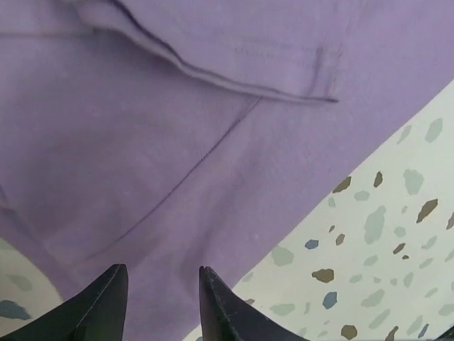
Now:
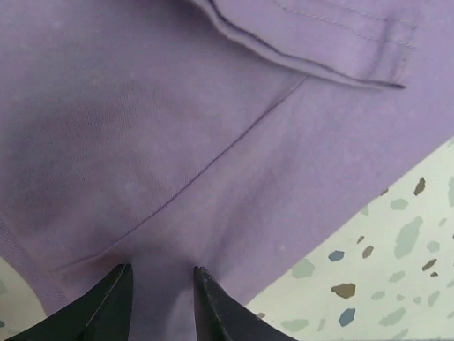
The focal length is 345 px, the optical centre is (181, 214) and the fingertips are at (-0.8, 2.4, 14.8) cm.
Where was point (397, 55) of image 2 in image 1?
[328, 77]
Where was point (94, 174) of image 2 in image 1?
[98, 185]
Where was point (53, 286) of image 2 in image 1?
[70, 281]
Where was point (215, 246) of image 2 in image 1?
[201, 239]
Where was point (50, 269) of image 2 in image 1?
[67, 267]
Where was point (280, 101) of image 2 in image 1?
[242, 118]
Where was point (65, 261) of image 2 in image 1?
[78, 259]
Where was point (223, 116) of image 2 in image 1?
[197, 133]
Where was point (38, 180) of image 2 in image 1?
[54, 193]
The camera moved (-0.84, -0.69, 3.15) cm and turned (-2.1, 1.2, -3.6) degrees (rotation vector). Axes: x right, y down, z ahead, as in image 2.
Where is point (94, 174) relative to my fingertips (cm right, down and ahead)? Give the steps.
Same point in image 1: (98, 185)
Lens distortion: small
Corrected for the turn = (98, 185) rotated by (2.1, -1.2, 3.6) degrees = (92, 167)
Parallax in y = 167 - 174 = -7 px, too small to triangulate
Depth ≈ 13.2 cm
Right of the camera = (x - centre x) × depth / focal length = (94 - 181) × 13.2 / 345 = -3.3 cm
Down from the camera = (y - centre y) × depth / focal length = (174 - 214) × 13.2 / 345 = -1.5 cm
Offset = (right, down, depth) - fingertips = (-3.3, -1.5, 13.2) - (-0.8, 2.4, 14.8) = (-2.5, -3.9, -1.6) cm
If I closed now, would that point be between the fingertips? no
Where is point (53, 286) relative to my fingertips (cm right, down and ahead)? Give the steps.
Same point in image 1: (70, 281)
Lens distortion: small
Corrected for the turn = (70, 281) rotated by (2.1, -1.2, 3.6) degrees = (59, 261)
Parallax in y = 261 - 286 = -25 px
Pixels from centre = 261 - 214 = 47 px
Depth = (focal length × move down - pixels from centre × move ahead) / parallax = (345 × (-0.69) - 47 × 3.15) / (-25) = (-238.05 - 148.05) / (-25) = -386.1 / (-25) = 15.4 cm
Right of the camera = (x - centre x) × depth / focal length = (53 - 181) × 15.4 / 345 = -5.7 cm
Down from the camera = (y - centre y) × depth / focal length = (286 - 214) × 15.4 / 345 = 3.2 cm
Offset = (right, down, depth) - fingertips = (-5.7, 3.2, 15.4) - (-0.8, 2.4, 14.8) = (-4.9, 0.8, 0.6) cm
If I closed now, would that point be between the fingertips? maybe
